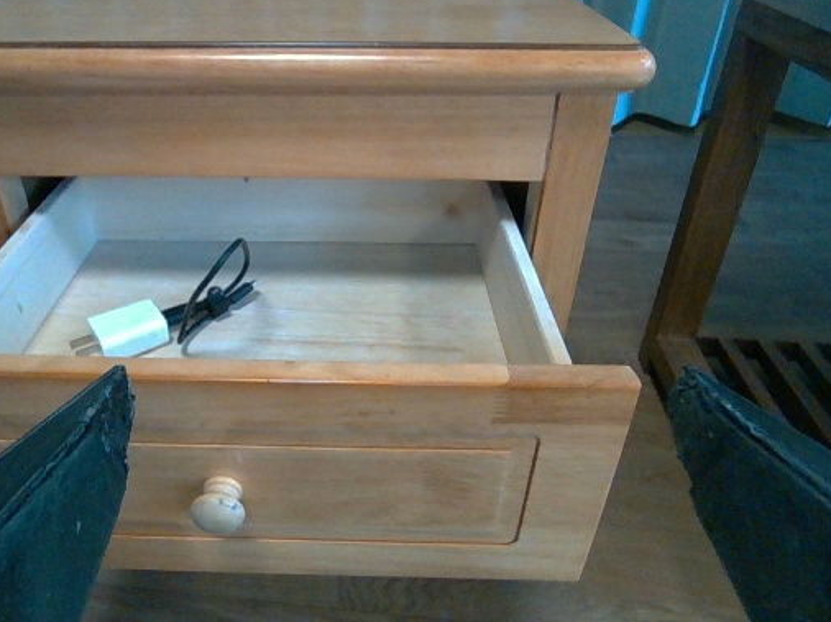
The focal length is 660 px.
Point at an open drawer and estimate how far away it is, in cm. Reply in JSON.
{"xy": [353, 450], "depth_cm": 30.0}
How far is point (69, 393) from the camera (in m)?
0.288
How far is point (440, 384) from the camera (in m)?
0.279
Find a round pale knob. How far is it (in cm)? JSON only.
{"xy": [217, 504], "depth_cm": 29.8}
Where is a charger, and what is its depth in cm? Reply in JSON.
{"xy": [128, 327], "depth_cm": 44.3}
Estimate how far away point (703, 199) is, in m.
0.713
